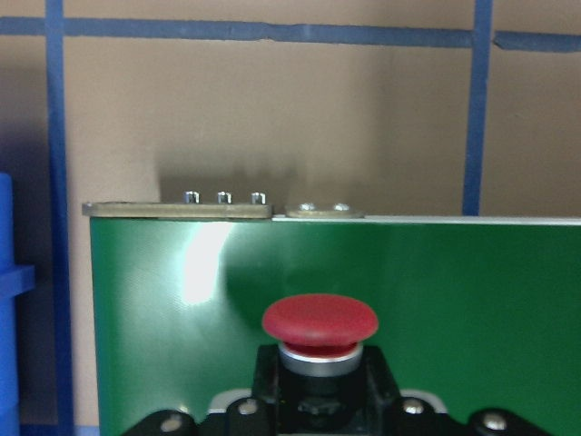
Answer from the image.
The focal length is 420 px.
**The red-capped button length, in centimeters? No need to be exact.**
4

